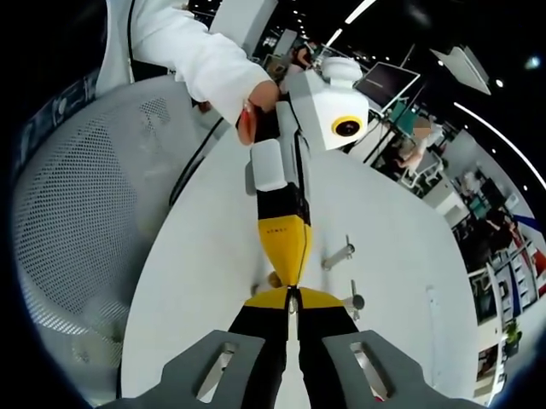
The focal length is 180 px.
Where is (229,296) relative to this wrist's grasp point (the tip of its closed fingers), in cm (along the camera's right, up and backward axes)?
(-6.6, -4.0, -6.0)

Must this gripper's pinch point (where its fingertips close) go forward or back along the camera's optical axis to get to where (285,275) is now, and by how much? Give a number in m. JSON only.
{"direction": "back", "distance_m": 0.019}

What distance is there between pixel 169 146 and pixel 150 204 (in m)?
0.09

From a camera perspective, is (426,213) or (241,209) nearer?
(241,209)

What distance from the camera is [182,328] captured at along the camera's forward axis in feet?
0.46

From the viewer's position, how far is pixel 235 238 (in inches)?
9.33

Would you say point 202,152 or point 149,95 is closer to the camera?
point 149,95

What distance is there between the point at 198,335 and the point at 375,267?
31.0cm

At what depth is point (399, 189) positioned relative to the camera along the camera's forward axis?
603 mm

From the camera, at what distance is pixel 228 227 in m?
0.24

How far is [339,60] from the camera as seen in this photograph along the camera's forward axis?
4.34 inches

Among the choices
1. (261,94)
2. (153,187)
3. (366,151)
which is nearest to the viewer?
(261,94)

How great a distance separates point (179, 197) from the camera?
23.9 centimetres

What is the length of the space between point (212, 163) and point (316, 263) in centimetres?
24.9

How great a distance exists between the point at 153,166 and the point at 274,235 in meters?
0.22

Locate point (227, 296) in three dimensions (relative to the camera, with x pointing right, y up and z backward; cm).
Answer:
(-6.4, -10.1, -18.5)

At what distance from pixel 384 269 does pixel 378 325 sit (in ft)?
0.39

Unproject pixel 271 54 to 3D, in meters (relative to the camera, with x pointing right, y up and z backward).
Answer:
(-0.294, 3.938, -3.369)

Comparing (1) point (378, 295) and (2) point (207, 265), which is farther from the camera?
(1) point (378, 295)

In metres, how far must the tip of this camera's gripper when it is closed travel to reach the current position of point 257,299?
0.04

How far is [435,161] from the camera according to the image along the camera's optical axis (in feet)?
5.84

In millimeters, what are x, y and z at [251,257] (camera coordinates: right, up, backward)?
(-42, -64, -229)

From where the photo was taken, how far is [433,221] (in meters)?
0.60

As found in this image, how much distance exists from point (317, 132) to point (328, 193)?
24.5cm

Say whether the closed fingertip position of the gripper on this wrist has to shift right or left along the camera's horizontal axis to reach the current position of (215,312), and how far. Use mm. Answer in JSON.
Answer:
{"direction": "left", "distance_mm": 79}

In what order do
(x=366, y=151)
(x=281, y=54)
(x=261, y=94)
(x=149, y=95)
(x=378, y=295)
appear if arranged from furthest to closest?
(x=281, y=54) → (x=366, y=151) → (x=378, y=295) → (x=149, y=95) → (x=261, y=94)

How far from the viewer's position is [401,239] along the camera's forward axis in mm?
396
